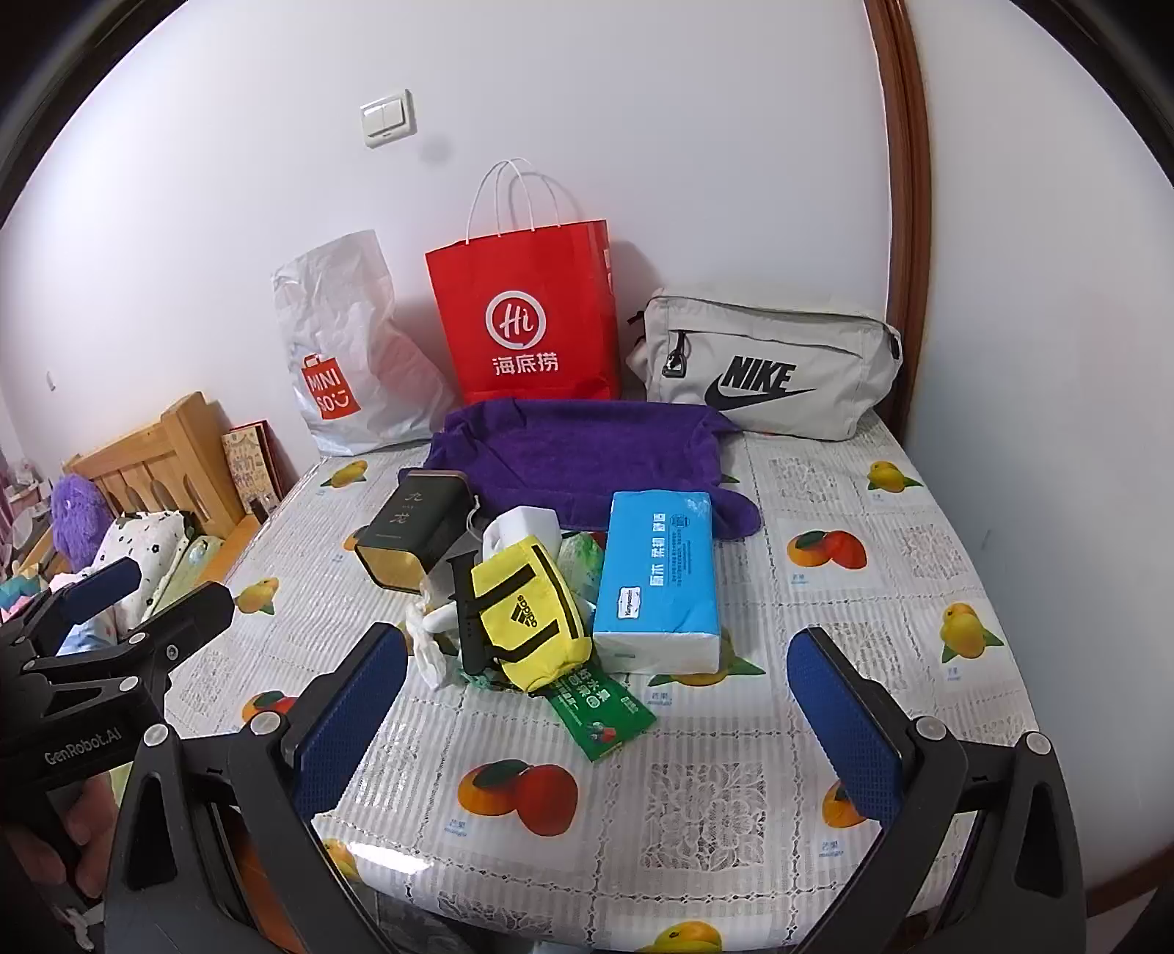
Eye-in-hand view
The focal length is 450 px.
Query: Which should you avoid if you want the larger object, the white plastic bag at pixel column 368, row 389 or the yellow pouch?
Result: The yellow pouch.
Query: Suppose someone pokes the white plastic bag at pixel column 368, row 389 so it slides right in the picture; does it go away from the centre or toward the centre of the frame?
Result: Toward the centre.
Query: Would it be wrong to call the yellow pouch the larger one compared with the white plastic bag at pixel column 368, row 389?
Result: Yes.
